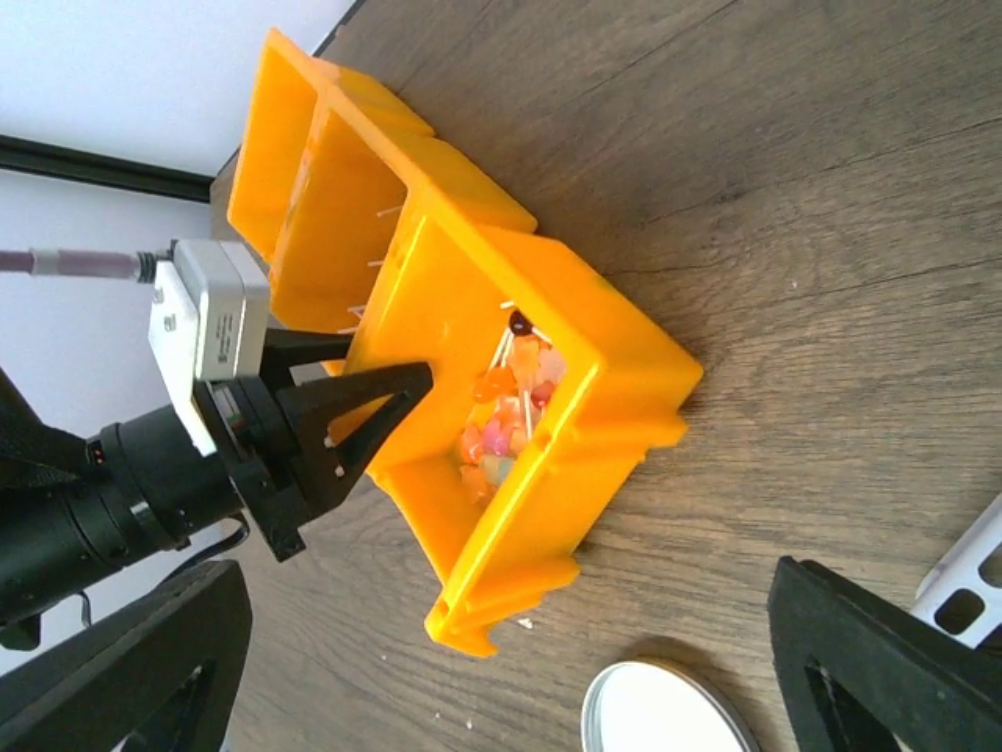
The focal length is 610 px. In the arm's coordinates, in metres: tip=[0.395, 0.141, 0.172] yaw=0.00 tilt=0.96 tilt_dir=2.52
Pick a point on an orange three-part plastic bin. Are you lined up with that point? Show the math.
Orange three-part plastic bin: pixel (349, 187)
Where the gripper would land if lowered straight down: (875, 502)
Gap right in the image ≈ -0.252 m
Gap up in the image ≈ 0.161 m
Image right, in the arm's axes = (cos(yaw), sin(yaw)) = (cos(0.00), sin(0.00)) = (1.000, 0.000)
Image up, in the arm's axes = (-sin(yaw), cos(yaw)) = (0.000, 1.000)
Move = gap right · image right + gap up · image up = -0.252 · (1.000, 0.000) + 0.161 · (0.000, 1.000) = (-0.252, 0.161) m
Target = tip + move = (0.395, 0.141) + (-0.252, 0.161) = (0.143, 0.302) m
Length of the move = √((-0.252)² + 0.161²) = 0.299 m
Lined up (within 0.02 m)? 0.299 ≥ 0.02, so no
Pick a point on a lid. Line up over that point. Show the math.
Lid: pixel (645, 705)
Where the gripper would land if lowered straight down: (875, 502)
Gap right in the image ≈ -0.092 m
Gap up in the image ≈ -0.097 m
Image right, in the arm's axes = (cos(yaw), sin(yaw)) = (cos(0.00), sin(0.00)) = (1.000, 0.000)
Image up, in the arm's axes = (-sin(yaw), cos(yaw)) = (0.000, 1.000)
Move = gap right · image right + gap up · image up = -0.092 · (1.000, 0.000) + (-0.097) · (0.000, 1.000) = (-0.092, -0.097) m
Target = tip + move = (0.395, 0.141) + (-0.092, -0.097) = (0.303, 0.044) m
Length of the move = √((-0.092)² + (-0.097)²) = 0.134 m
Lined up to begin with (within 0.02 m)? 0.134 ≥ 0.02, so no
